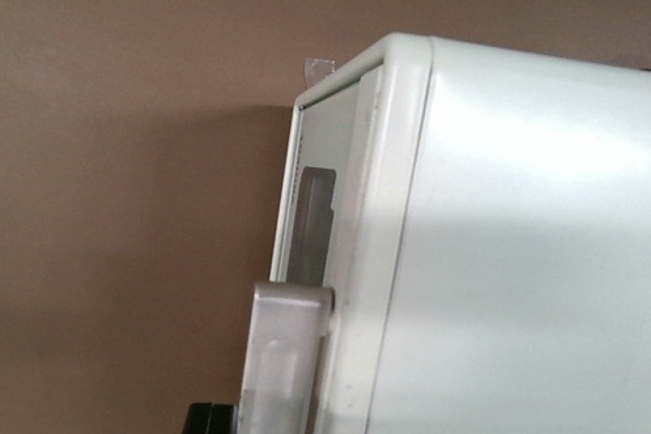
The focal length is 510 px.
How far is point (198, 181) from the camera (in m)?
0.345
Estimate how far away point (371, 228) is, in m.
0.152
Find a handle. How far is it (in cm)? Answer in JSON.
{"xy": [281, 377], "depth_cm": 17.3}
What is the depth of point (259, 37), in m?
0.331
